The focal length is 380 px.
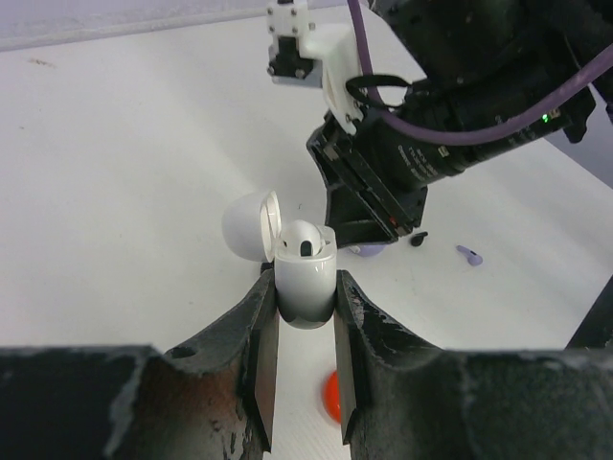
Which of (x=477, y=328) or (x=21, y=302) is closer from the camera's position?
(x=21, y=302)

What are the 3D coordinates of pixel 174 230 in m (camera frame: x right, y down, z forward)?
(-0.139, 0.001, 0.377)

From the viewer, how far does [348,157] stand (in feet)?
0.788

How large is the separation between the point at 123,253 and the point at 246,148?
19.9 centimetres

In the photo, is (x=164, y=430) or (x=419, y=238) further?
(x=419, y=238)

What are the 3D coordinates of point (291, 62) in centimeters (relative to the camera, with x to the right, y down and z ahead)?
(-1.3, -10.0, 22.4)

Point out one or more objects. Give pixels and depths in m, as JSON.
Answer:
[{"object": "white charging case", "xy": [305, 278], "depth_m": 0.114}]

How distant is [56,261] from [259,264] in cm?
18.1

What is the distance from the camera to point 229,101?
1.701ft

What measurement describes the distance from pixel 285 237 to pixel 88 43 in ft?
1.855

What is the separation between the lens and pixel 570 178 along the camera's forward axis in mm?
613

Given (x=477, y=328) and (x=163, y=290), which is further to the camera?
(x=477, y=328)

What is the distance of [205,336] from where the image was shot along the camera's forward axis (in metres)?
0.085

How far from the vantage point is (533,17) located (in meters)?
0.162

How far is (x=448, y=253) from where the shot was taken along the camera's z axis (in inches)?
17.68

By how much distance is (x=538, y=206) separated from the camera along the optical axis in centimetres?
54.7

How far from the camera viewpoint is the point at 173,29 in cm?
58.9

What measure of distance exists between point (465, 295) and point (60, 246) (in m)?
0.414
